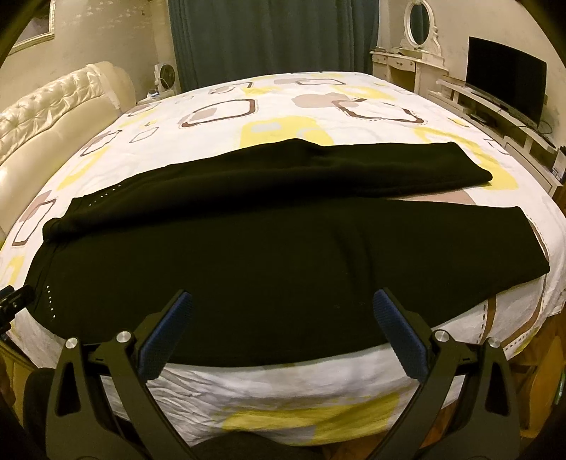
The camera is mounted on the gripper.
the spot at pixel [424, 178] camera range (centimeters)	26.7
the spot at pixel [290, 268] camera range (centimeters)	19.5
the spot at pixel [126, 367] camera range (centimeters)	4.5
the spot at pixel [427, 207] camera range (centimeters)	23.7
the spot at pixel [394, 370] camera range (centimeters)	12.5
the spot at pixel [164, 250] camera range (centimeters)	21.6
